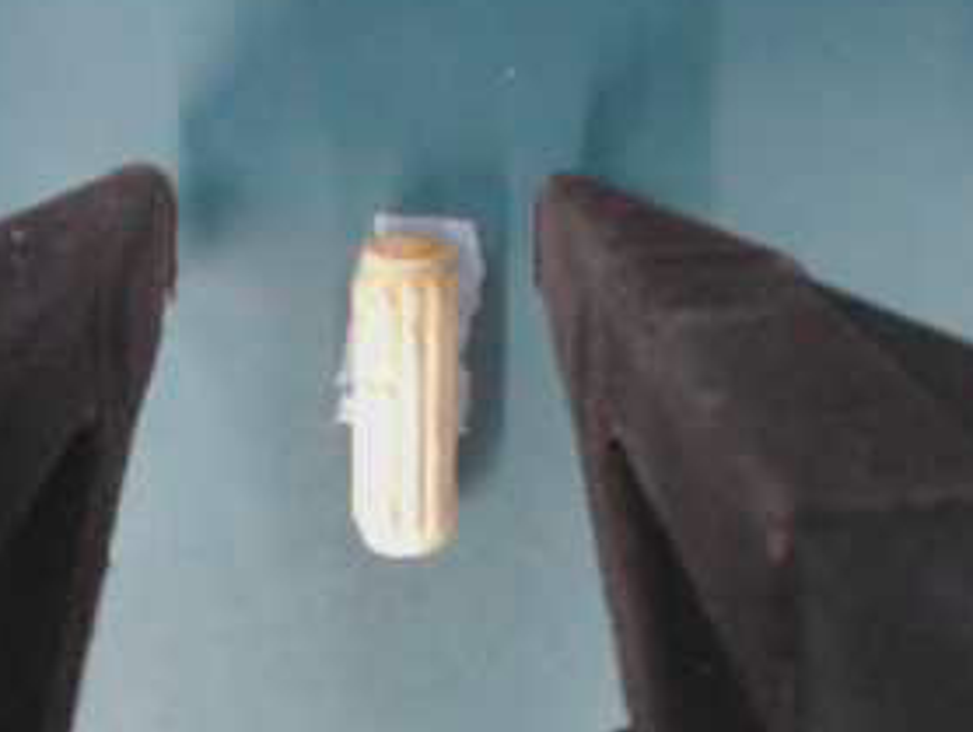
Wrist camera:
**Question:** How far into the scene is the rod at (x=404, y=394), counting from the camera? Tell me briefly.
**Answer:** Measured from the camera, the rod at (x=404, y=394) is 17.9 centimetres away.

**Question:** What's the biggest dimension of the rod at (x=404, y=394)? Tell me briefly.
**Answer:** End to end, the rod at (x=404, y=394) spans about 2.6 centimetres.

